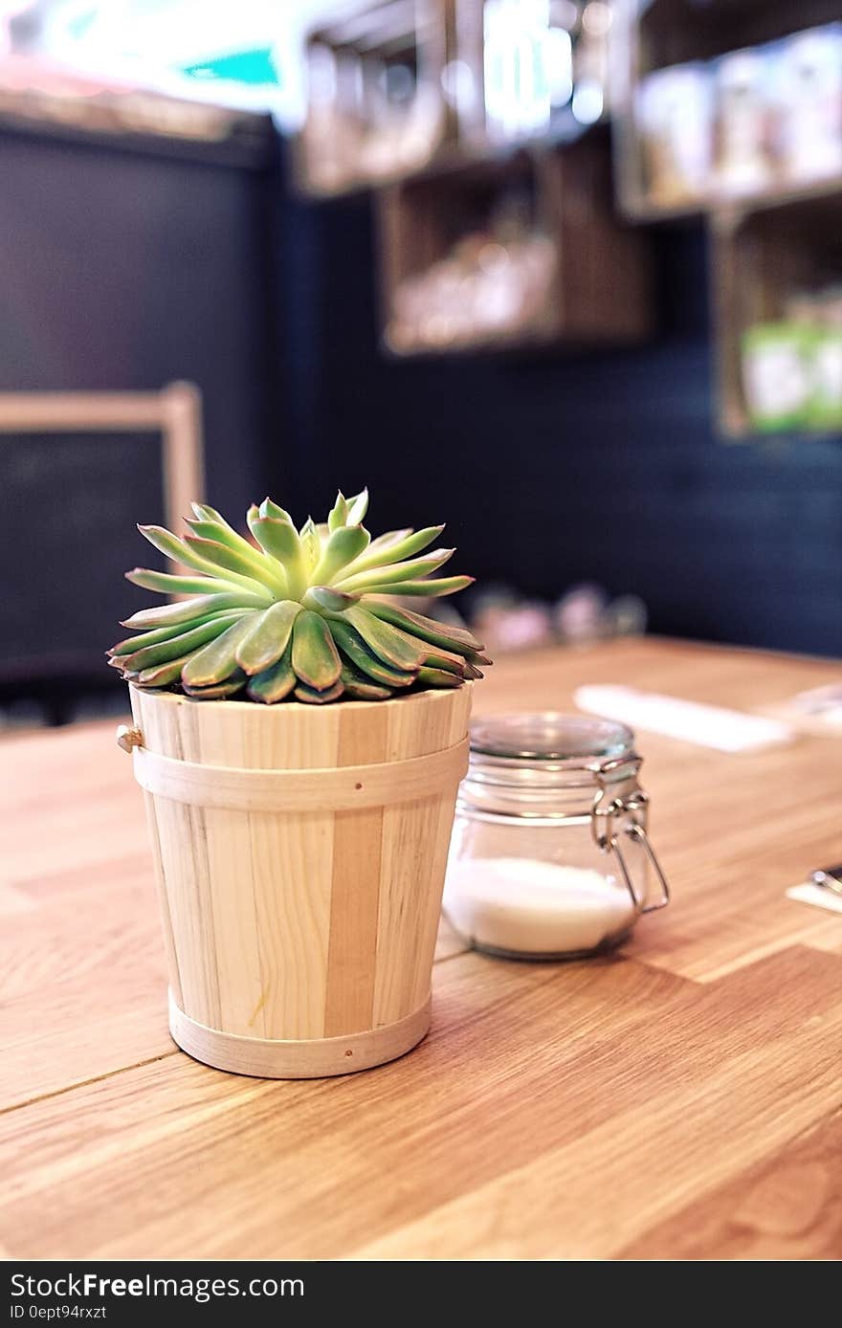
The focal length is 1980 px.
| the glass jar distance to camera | 81.1 cm. |
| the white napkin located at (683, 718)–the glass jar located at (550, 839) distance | 47.4 cm. |
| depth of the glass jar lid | 83.5 cm. |
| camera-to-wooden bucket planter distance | 68.1 cm. |
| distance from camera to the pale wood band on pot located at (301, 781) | 67.3 cm. |
